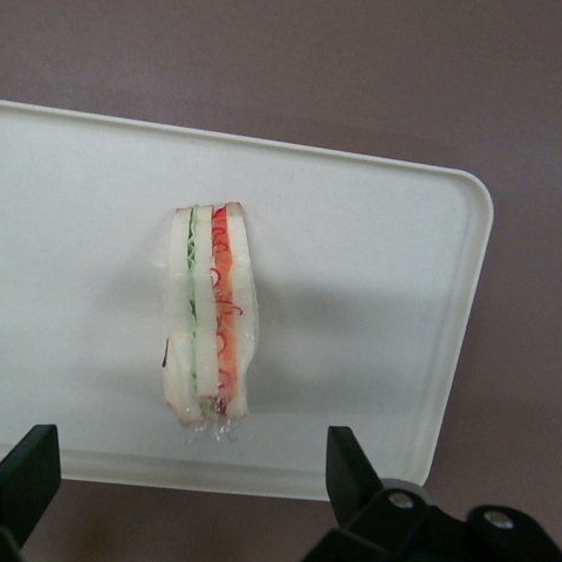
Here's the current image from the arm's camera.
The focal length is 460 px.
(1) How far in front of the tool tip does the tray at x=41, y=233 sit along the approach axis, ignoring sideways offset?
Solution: 16.4 centimeters.
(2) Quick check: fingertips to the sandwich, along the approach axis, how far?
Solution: 9.8 centimeters.
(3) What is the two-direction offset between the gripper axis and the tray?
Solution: Left 11.8 centimeters, up 6.3 centimeters.
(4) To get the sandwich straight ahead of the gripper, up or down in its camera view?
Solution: Up.
